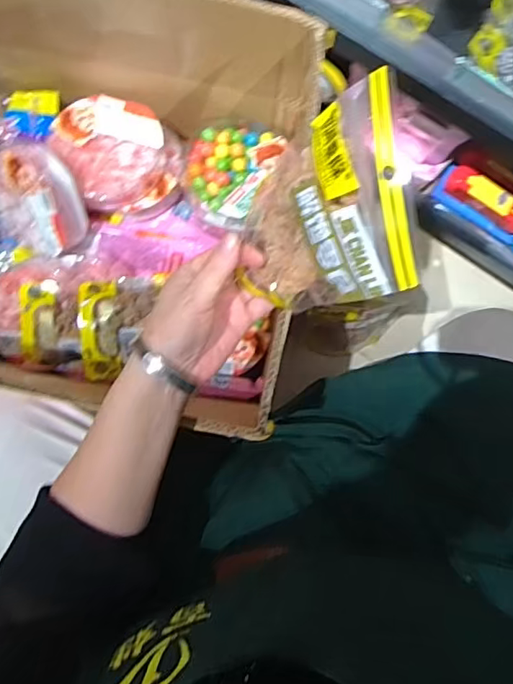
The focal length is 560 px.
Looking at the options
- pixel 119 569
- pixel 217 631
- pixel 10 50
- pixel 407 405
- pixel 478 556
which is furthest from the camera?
pixel 10 50

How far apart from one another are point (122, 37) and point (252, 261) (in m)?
0.353

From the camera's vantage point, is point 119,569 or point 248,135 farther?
point 248,135

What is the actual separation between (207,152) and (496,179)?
350mm

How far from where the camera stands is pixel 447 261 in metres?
0.838

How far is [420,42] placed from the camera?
0.422 meters

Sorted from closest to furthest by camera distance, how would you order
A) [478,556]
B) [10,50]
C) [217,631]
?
[217,631]
[478,556]
[10,50]

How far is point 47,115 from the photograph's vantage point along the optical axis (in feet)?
2.393

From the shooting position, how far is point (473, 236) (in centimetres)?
68.6

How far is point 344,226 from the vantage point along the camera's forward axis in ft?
0.954

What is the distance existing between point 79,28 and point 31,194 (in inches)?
7.89

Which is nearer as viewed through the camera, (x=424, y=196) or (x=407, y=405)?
(x=407, y=405)

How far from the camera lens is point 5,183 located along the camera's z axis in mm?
674

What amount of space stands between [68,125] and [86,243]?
14.9 cm

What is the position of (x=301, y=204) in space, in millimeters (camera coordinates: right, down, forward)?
(26, -80, 315)

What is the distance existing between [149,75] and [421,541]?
1.855ft

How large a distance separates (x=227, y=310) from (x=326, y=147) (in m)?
0.149

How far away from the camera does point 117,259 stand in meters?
0.742

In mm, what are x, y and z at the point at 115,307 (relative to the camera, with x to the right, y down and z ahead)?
(-157, -42, 633)

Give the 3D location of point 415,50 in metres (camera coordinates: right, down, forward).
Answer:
(0.132, -0.243, 0.429)

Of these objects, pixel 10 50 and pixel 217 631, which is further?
pixel 10 50

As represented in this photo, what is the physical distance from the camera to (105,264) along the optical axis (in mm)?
736

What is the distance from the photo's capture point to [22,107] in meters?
0.712
